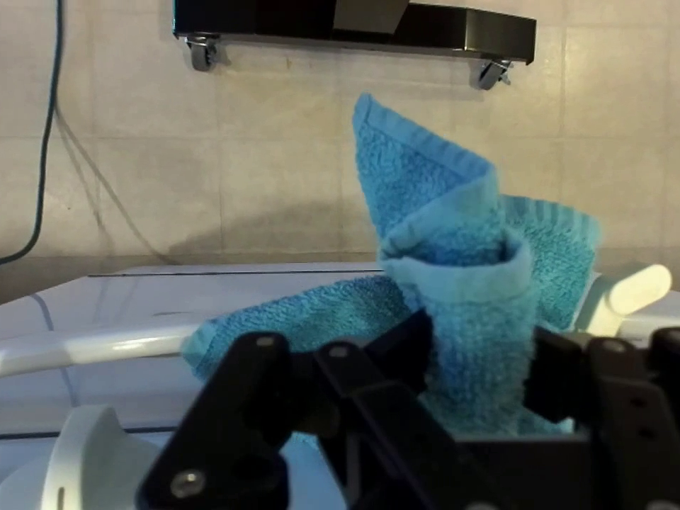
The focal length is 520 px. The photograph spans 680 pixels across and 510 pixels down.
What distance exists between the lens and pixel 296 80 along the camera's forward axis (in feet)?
3.366

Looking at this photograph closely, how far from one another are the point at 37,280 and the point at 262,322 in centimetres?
102.4

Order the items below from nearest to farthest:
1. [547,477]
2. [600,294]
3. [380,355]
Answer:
[547,477] < [380,355] < [600,294]

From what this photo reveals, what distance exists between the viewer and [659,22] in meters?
1.043

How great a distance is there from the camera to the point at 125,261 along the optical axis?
1042 millimetres

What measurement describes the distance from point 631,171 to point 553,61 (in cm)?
27.8

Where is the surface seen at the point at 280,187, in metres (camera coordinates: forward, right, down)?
(1.044, -0.118, -0.135)

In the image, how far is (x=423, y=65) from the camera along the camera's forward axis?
103.0cm

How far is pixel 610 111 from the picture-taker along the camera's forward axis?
1.049m

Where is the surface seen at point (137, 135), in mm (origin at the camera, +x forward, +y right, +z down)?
(1023, -391, -231)

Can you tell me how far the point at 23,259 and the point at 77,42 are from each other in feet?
1.408

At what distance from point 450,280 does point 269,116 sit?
3.126 ft

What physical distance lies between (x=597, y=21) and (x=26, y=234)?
3.957ft

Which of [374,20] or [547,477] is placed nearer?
[547,477]

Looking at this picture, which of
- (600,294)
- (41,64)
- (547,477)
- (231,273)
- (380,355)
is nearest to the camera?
(547,477)

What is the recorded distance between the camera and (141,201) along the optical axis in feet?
3.393

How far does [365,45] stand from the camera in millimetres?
905

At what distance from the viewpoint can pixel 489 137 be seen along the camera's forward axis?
1.045 m

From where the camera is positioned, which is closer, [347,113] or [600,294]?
[600,294]

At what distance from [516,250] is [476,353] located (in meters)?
0.032

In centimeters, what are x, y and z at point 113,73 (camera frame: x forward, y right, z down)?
(100.9, -43.1, -34.7)

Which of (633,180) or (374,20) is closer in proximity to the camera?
(374,20)

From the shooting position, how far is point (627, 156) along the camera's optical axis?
105.7cm
